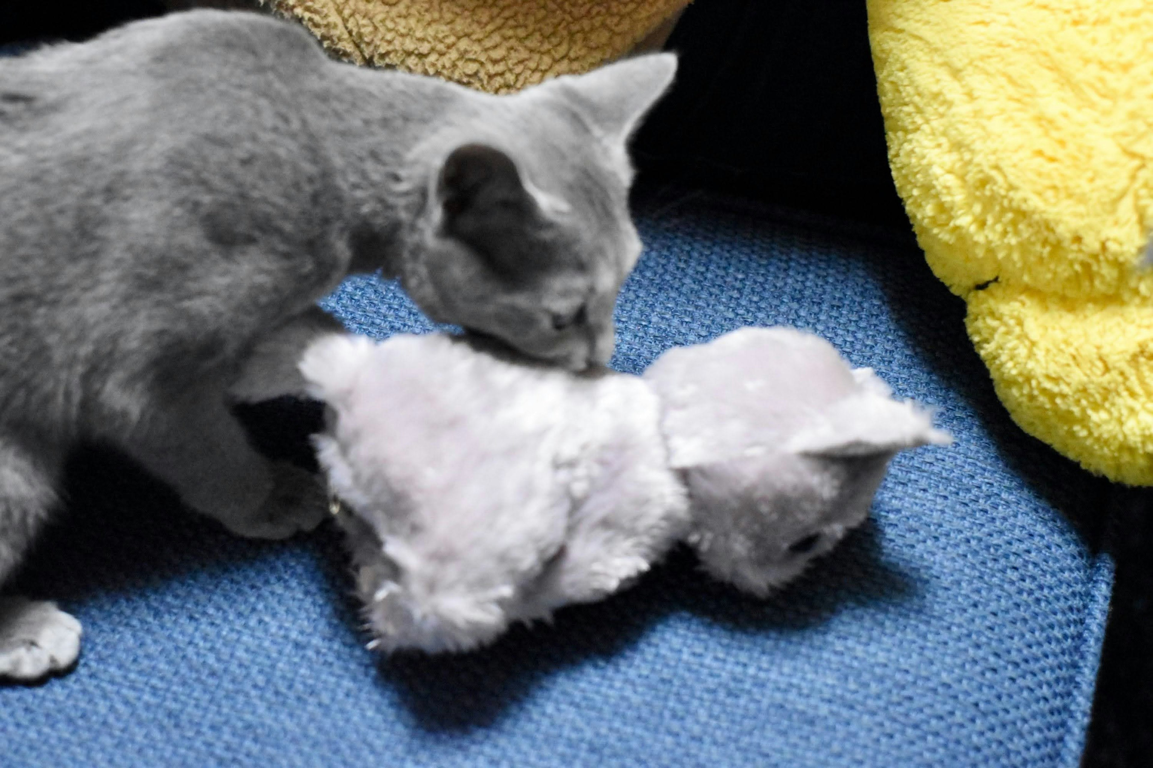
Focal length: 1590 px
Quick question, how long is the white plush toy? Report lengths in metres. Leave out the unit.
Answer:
0.180
